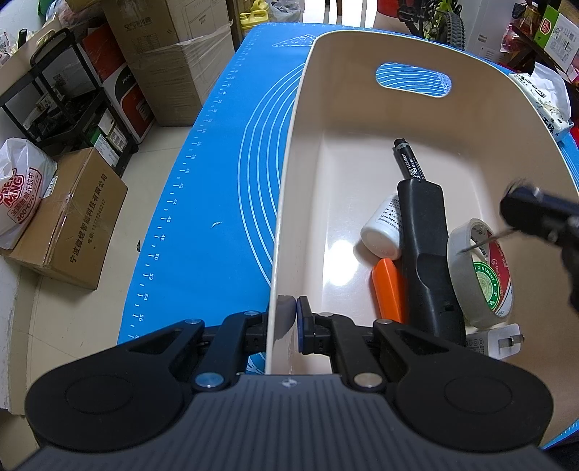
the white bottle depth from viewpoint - 7.5 inches
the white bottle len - 1.6 inches
